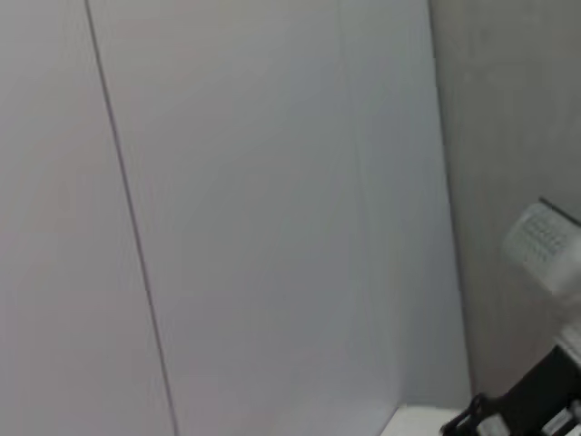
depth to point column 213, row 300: 17.8 in
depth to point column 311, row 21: 23.5 in
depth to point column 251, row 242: 19.7 in
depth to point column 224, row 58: 18.7 in
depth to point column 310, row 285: 23.1 in
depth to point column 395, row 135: 31.3 in
